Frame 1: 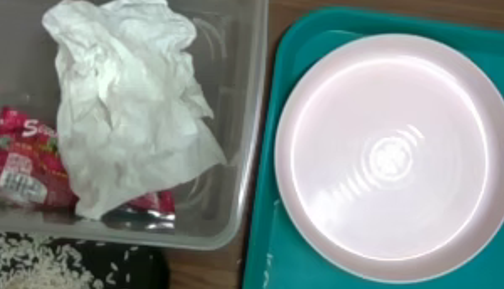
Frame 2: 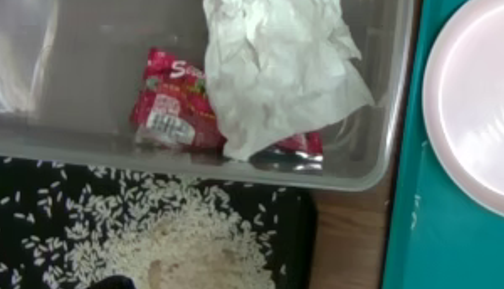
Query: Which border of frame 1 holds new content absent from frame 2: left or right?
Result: right
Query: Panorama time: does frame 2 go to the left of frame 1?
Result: yes
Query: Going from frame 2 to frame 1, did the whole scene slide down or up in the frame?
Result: down
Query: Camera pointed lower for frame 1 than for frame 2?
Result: no
